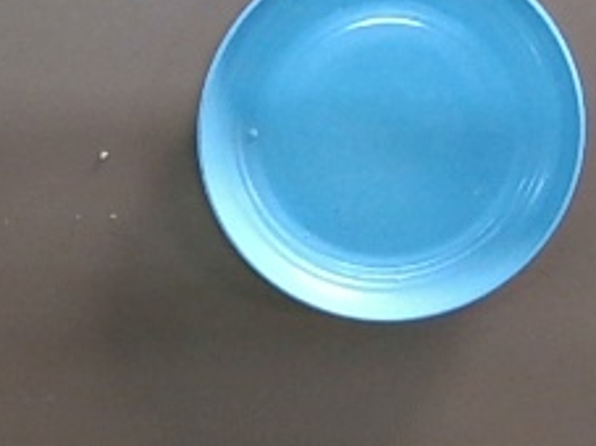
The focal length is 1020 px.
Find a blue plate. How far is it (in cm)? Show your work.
Position in the image: (392, 121)
Opposite edges: (218, 218), (563, 45)
Span in the image = sqrt((563 - 218)^2 + (218 - 45)^2) = 386 px
Real span: about 19.6 cm
Distance from the camera = focal length * real span / span in the image = 1020 * 19.6 / 386 = 51.8 cm
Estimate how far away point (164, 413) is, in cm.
57.4
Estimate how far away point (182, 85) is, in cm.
53.3
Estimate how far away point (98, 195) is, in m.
0.544
